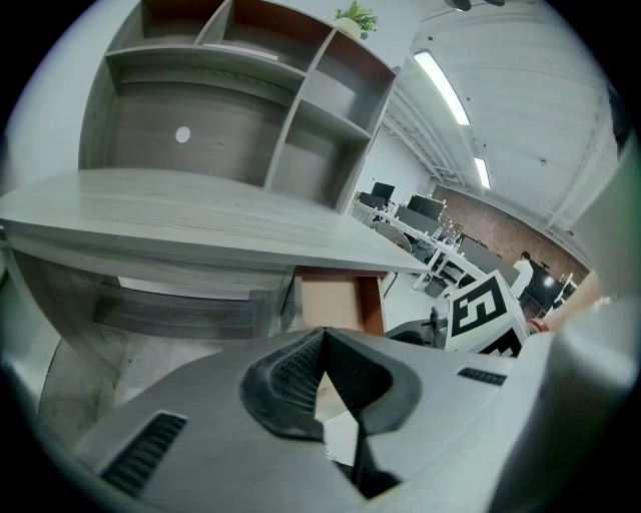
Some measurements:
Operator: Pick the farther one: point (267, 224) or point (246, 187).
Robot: Point (246, 187)
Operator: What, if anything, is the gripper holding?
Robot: The gripper does not appear to be holding anything.
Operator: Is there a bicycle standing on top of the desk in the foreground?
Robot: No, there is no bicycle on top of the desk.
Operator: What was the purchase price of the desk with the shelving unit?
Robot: The purchase price of the desk cannot be determined from the photo.
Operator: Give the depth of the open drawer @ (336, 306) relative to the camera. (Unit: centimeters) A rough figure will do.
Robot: About 30cm
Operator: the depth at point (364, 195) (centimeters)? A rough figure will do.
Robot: About 329cm
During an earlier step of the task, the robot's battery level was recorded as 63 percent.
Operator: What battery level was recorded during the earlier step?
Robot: The battery level recorded during the earlier step was 63 percent.
